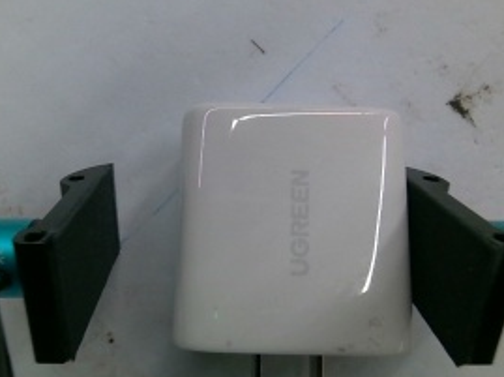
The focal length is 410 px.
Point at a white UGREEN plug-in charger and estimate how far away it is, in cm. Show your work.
Location: (295, 271)
Edges: (291, 354), (296, 108)
Apparent size = sqrt((296 - 291)^2 + (354 - 108)^2) = 246 px
True size: about 4.7 cm
Distance = focal length * true size / apparent size = 410 * 4.7 / 246 = 7.8 cm
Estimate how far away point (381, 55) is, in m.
0.113
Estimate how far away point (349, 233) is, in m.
0.078
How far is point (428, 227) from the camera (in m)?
0.075
